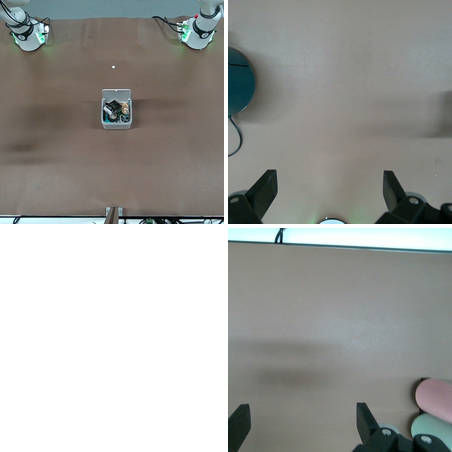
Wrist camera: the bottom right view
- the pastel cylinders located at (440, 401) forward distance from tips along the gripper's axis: 6.4in.
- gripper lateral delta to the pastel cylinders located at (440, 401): 9.8in to the right.
